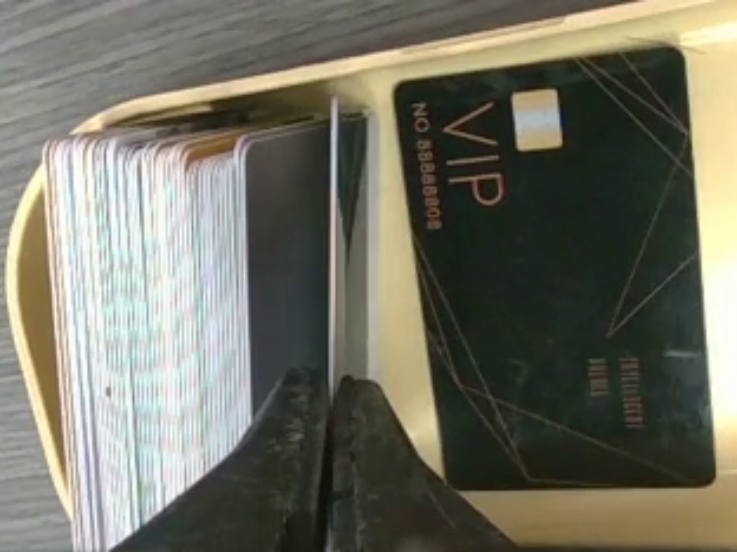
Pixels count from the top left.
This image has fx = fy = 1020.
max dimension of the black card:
83 mm.
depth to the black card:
189 mm.
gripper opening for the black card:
52 mm.
